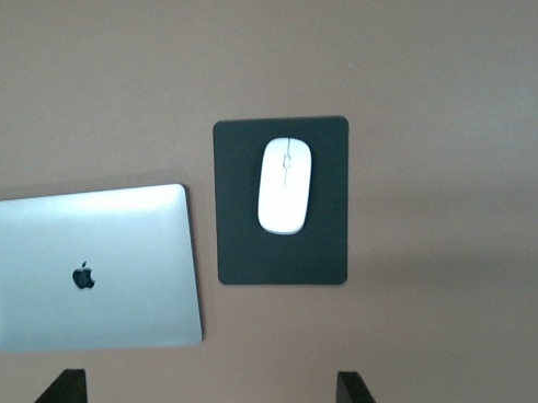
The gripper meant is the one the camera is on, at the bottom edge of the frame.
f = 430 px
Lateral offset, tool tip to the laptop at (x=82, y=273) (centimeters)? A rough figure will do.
20 centimeters to the left to line up with the laptop at (x=82, y=273).

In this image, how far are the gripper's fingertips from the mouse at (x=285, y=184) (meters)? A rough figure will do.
Close to 0.37 meters.

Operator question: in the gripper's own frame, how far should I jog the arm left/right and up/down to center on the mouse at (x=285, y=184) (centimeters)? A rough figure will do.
The sideways and vertical offset from the gripper's axis to the mouse at (x=285, y=184) is 7 centimeters to the right and 9 centimeters up.

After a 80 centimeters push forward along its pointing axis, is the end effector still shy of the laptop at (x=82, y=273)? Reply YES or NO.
NO

